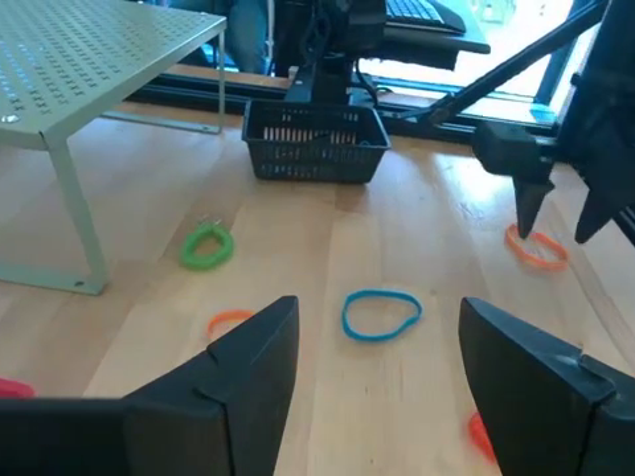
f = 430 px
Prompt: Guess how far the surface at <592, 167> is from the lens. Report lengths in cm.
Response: 33.0 cm

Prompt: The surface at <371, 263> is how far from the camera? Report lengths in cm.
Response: 38.3 cm

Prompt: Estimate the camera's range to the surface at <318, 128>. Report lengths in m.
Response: 0.540 m

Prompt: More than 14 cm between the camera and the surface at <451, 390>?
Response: Yep

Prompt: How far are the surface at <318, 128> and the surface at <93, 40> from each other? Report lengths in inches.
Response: 10.2 in

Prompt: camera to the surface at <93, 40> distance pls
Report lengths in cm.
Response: 36.3 cm

